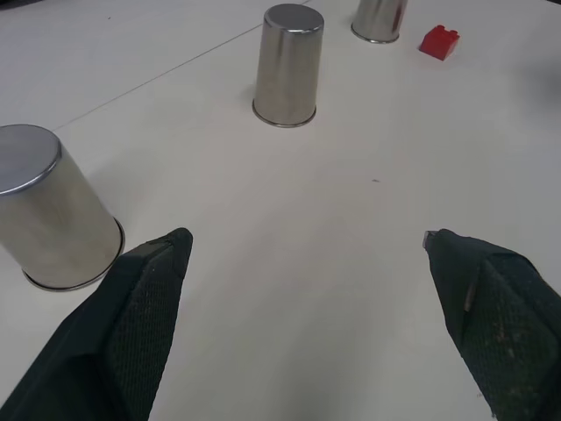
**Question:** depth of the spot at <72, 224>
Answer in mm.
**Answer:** 175 mm.

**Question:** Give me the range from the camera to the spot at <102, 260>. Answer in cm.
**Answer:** I'd say 20.7 cm.

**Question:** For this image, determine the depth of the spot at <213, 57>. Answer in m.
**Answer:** Its depth is about 0.356 m.

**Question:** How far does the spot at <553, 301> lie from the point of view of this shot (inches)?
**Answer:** Maybe 2.4 in.

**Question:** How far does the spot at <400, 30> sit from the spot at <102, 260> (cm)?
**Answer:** Close to 42.2 cm.

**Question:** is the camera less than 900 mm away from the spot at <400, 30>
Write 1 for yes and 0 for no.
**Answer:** 1

